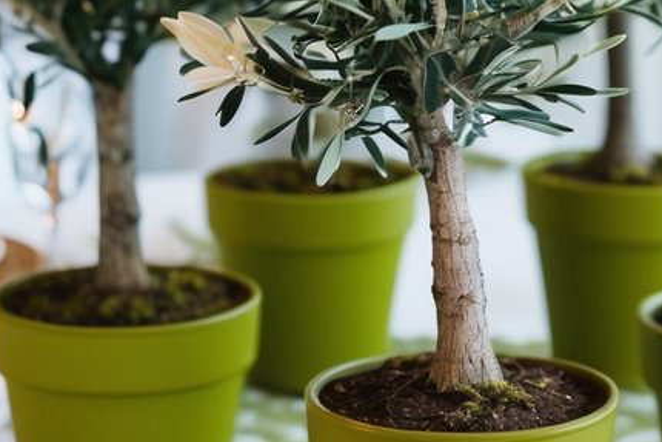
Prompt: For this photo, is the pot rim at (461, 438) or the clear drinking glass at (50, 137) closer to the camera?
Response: The pot rim

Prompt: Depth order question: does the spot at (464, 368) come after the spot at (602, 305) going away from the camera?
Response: No

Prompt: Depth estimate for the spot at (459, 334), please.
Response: 4.2 ft

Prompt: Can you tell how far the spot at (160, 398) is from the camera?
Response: 4.6 ft

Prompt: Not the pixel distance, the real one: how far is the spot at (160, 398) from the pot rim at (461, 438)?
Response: 0.7 ft

